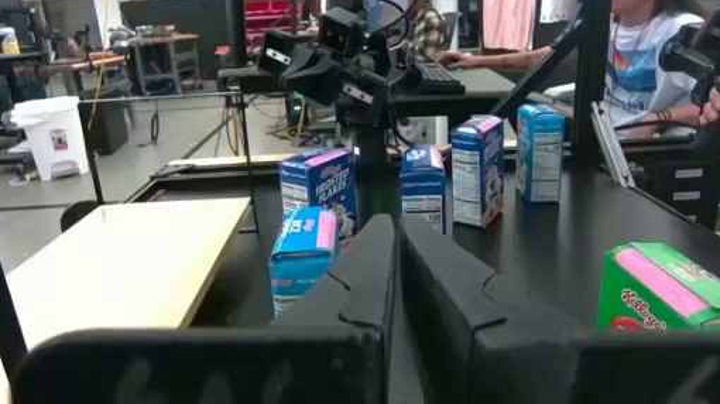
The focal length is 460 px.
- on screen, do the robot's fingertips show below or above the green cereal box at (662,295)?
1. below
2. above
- 2
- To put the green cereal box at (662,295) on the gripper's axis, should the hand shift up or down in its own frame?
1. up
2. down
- 2
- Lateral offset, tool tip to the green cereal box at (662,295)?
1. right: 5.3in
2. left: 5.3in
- 1
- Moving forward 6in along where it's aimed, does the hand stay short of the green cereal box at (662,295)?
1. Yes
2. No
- 2
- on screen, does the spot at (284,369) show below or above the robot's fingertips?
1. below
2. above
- 1
